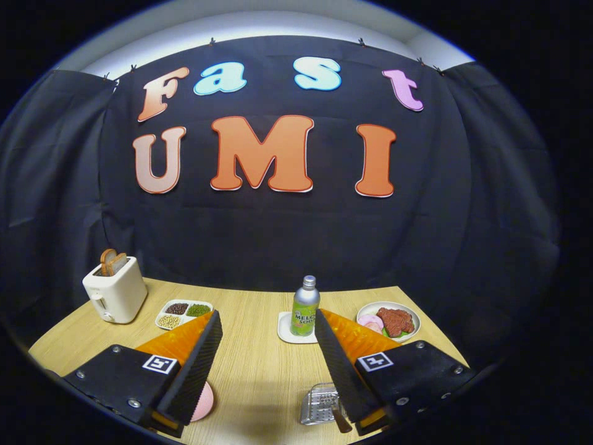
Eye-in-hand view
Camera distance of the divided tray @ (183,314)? 46.6 cm
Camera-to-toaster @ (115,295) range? 33.3 cm
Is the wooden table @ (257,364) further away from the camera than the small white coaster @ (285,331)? no
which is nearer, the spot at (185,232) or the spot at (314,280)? the spot at (314,280)
